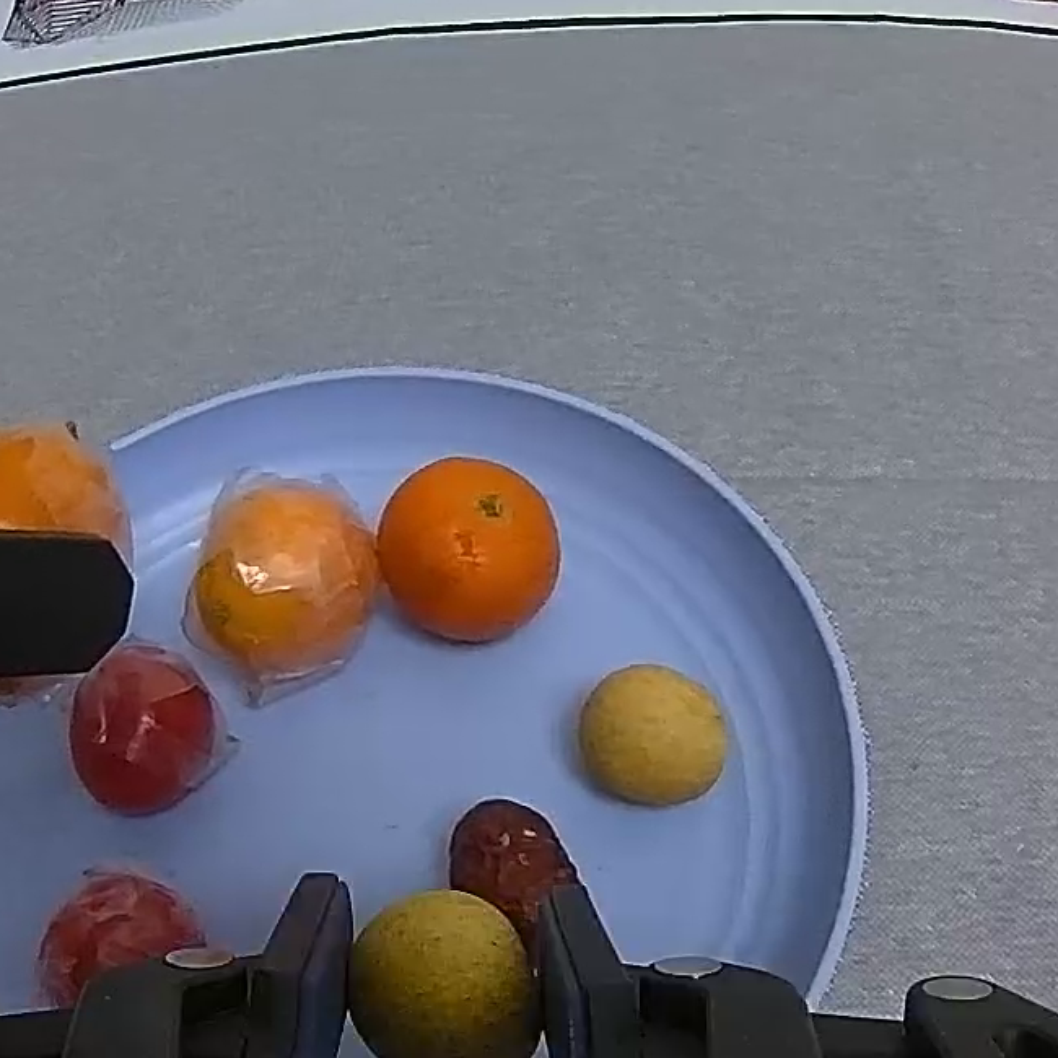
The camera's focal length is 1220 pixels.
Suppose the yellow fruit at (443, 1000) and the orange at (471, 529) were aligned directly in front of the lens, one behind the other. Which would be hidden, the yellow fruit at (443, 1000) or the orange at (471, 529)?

the orange

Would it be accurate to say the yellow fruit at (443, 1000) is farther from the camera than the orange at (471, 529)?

no

